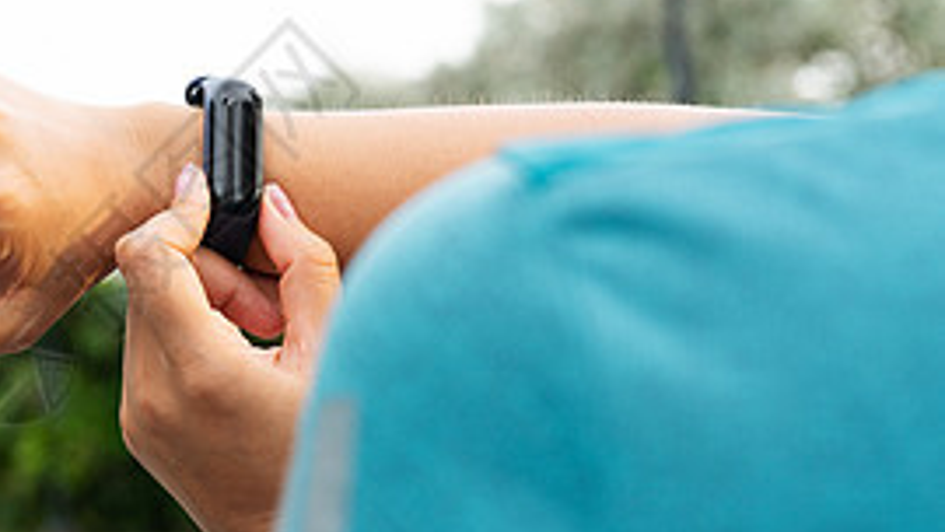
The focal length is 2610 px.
<question>Find the distance between the smartwatch and the camera. Report lengths in cm.</question>
<answer>84.2 centimetres</answer>
<question>To grasp the smartwatch, what opening width is needed? Report lengths in cm.</question>
<answer>1.8 centimetres</answer>
